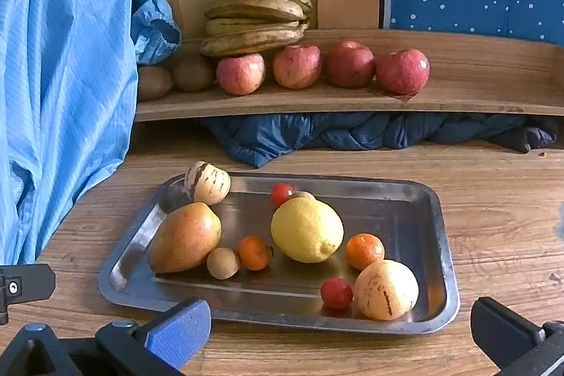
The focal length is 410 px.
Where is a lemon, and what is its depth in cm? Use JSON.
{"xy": [307, 232], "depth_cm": 31.6}
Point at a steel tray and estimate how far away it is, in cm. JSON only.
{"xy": [394, 209], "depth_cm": 40.7}
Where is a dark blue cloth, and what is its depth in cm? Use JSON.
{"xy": [259, 139], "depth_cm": 47.9}
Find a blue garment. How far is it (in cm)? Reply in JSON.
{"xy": [22, 75], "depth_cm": 28.8}
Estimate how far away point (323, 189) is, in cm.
42.7
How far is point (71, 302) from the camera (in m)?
0.29
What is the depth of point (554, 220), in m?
0.39
